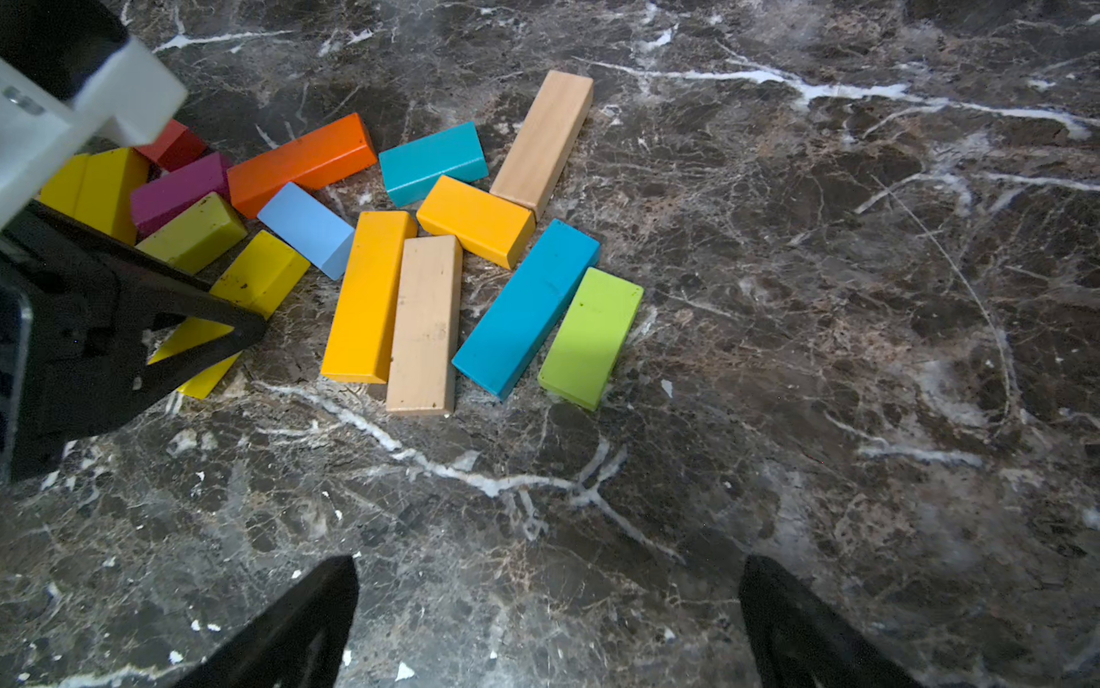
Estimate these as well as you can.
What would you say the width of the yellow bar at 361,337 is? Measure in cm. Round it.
The width of the yellow bar at 361,337 is 3 centimeters.

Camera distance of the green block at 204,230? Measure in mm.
The z-distance from the camera to the green block at 204,230 is 233 millimeters.

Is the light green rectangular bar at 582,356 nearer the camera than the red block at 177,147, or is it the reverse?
Measured from the camera, the closer of the light green rectangular bar at 582,356 and the red block at 177,147 is the light green rectangular bar.

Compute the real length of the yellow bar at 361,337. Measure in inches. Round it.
The longest side of the yellow bar at 361,337 is approximately 4 inches.

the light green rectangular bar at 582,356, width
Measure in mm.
Side to side, the width of the light green rectangular bar at 582,356 is about 30 millimeters.

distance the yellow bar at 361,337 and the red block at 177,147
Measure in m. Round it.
The red block at 177,147 lies at a distance from the yellow bar at 361,337 of about 0.21 meters.

